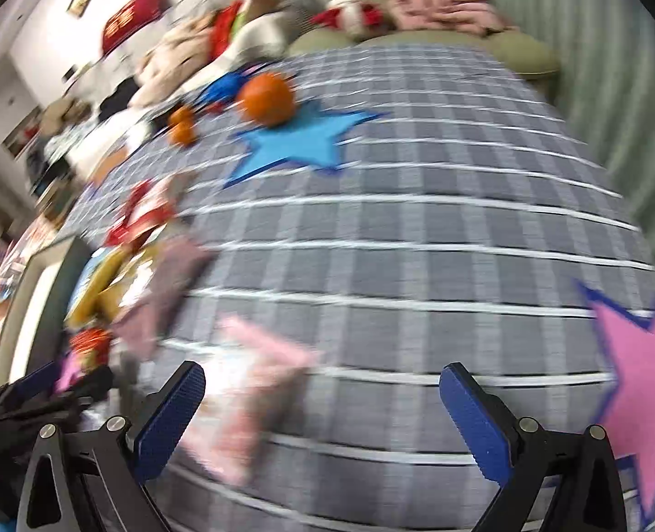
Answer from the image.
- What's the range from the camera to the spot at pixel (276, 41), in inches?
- 30.3 in
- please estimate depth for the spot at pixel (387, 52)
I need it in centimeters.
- 37.8 cm
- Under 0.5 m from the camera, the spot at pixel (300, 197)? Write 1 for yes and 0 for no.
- 1
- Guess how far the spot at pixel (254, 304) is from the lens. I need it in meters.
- 0.167 m
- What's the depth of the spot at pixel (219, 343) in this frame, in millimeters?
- 157 mm
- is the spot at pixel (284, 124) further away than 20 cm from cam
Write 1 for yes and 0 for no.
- 1
